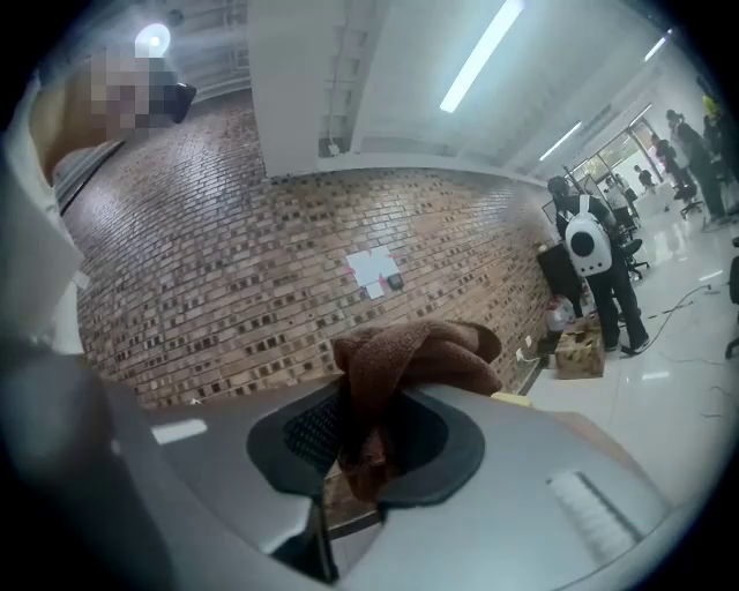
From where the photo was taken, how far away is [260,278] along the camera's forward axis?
89.9 cm

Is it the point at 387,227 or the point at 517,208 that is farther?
the point at 517,208

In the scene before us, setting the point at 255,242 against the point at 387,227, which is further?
the point at 387,227

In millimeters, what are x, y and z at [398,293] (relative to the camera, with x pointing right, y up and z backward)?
(182, -25, -1093)

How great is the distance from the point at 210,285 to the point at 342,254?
0.82 m

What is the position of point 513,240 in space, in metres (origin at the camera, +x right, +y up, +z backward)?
(1.702, 0.585, -1.699)

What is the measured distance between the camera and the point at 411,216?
1.33m

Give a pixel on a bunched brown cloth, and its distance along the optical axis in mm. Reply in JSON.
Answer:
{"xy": [408, 353], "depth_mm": 81}

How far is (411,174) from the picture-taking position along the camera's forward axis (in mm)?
1514

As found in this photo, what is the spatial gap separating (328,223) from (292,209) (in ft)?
0.89

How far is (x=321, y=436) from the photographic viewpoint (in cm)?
6.6

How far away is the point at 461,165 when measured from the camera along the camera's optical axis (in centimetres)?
188.2

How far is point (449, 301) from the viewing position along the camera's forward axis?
1179 millimetres

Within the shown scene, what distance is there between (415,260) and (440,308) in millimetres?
381

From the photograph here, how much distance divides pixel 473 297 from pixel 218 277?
175.6 centimetres

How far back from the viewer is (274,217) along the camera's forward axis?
102.3 centimetres

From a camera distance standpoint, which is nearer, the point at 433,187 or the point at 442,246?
the point at 442,246

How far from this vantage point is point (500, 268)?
146.4 centimetres
